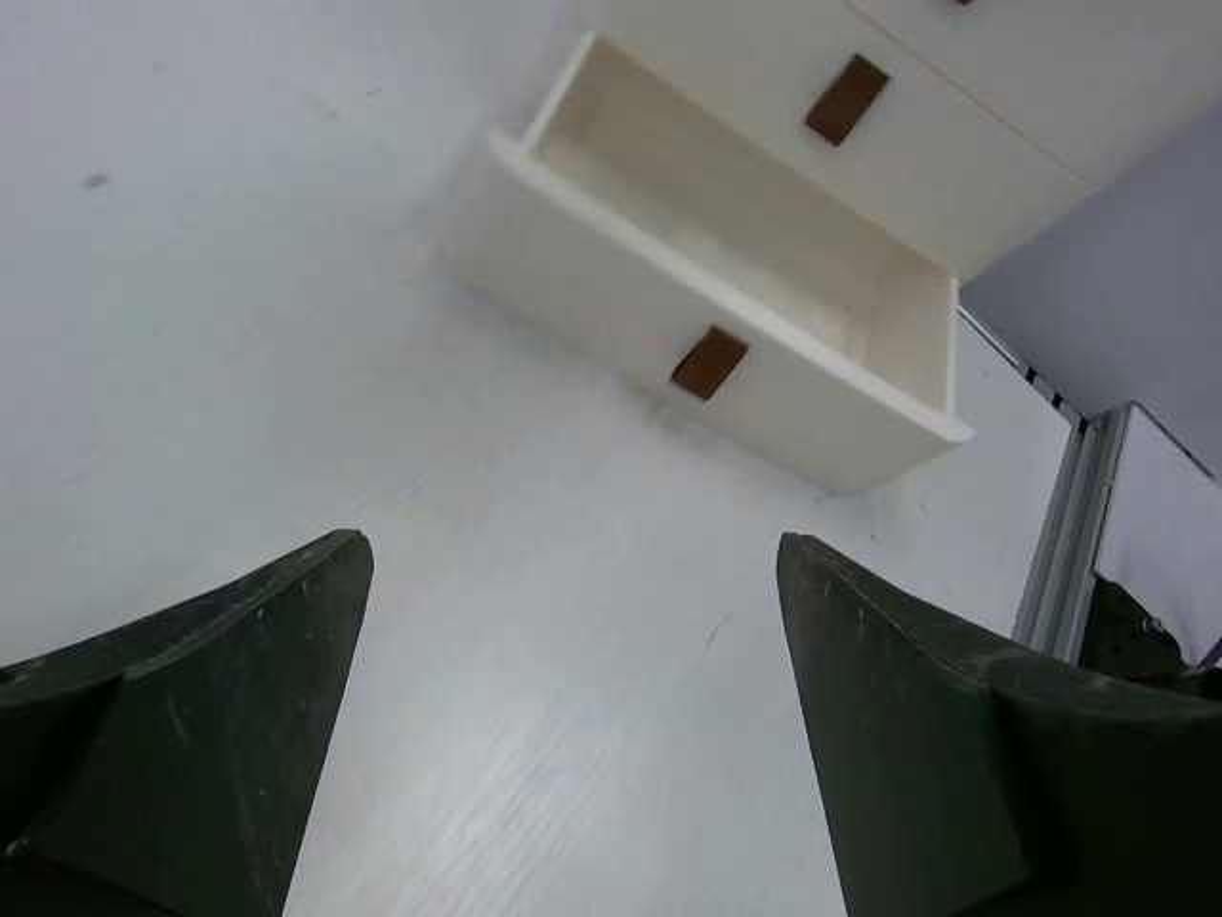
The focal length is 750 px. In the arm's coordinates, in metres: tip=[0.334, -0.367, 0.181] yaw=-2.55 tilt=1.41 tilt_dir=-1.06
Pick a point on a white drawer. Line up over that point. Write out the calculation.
White drawer: at (642, 180)
Going straight down, the gripper lands at: (395, 700)
Error right in the picture ~ 0.099 m
Error up in the picture ~ 0.305 m
Picture right, in the arm's axes = (cos(yaw), sin(yaw)) = (cos(-2.55), sin(-2.55)) = (-0.830, -0.558)
Picture up, in the arm's axes = (-sin(yaw), cos(yaw)) = (0.558, -0.830)
Move = error right * picture right + error up * picture up = 0.099 * (-0.830, -0.558) + 0.305 * (0.558, -0.830) = (0.088, -0.308) m
New position = tip + move = (0.334, -0.367) + (0.088, -0.308) = (0.422, -0.675) m
Distance to move = sqrt(0.088**2 + (-0.308)**2) = 0.320 m
Lined up before moving (within 0.02 m)? 0.320 >= 0.02, so no
